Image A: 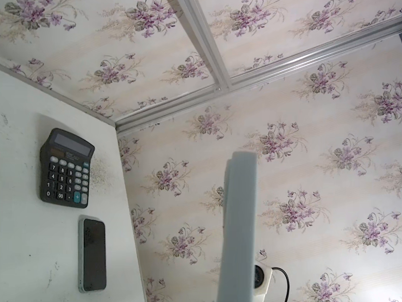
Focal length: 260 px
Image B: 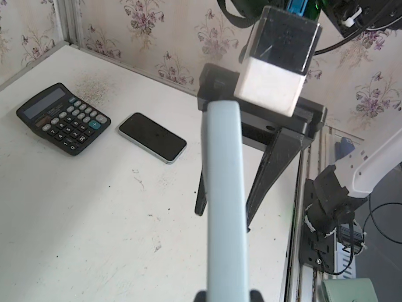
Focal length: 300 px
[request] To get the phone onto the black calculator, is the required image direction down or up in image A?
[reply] up
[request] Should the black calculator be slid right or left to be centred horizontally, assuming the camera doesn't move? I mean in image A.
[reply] right
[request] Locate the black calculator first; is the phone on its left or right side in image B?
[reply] right
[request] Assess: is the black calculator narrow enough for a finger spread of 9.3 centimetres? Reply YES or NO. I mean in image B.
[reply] NO
